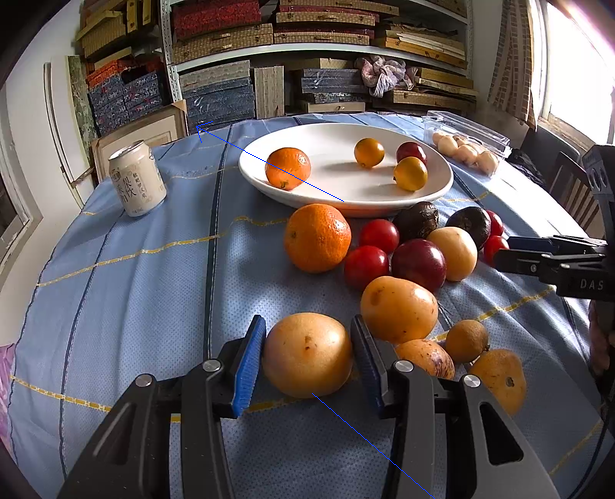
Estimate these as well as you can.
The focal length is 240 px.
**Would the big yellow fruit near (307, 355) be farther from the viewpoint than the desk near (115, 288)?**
No.

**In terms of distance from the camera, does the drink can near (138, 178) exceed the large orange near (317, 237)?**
Yes.

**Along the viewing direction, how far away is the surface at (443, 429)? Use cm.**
8.9cm.

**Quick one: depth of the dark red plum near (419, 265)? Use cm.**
13.8cm.

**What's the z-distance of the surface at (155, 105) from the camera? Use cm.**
91.8cm.

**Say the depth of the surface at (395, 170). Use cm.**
23.1cm.

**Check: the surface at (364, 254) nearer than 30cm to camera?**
Yes.

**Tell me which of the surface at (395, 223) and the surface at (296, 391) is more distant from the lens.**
The surface at (395, 223).

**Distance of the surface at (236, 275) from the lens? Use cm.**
17.2cm.

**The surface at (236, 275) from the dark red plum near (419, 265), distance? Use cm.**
12.9cm.

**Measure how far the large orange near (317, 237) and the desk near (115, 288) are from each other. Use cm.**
19.5cm.

